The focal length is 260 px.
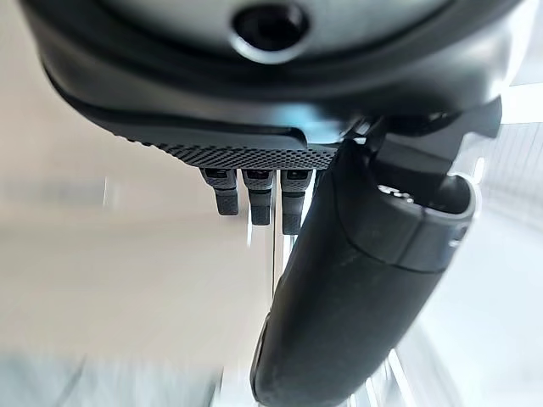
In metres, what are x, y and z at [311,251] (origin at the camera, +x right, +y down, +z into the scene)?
(0.007, 0.010, 0.064)

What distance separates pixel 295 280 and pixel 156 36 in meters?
0.06

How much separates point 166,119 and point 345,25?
0.124ft

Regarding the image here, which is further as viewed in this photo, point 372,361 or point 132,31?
point 372,361

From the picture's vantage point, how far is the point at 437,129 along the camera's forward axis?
0.161ft

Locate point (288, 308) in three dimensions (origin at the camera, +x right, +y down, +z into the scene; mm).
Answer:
(1, 27, 73)

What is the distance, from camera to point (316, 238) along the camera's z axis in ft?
0.21

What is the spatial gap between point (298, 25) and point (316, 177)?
0.08 metres

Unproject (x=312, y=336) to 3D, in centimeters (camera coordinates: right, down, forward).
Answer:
(0.8, 3.4, 7.0)

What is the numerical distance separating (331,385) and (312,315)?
0.091 ft

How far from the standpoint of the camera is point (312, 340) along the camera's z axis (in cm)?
7.1

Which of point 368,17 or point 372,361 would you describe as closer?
point 368,17

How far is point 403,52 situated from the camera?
0.04 m

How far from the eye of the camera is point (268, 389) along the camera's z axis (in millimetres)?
89

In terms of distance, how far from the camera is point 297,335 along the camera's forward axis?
73 millimetres

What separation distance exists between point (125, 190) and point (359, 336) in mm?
570

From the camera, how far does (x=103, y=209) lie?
526 millimetres

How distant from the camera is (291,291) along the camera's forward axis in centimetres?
7.1

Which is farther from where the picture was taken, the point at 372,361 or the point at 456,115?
the point at 372,361

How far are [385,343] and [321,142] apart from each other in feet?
0.18

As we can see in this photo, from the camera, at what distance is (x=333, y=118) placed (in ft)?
0.17
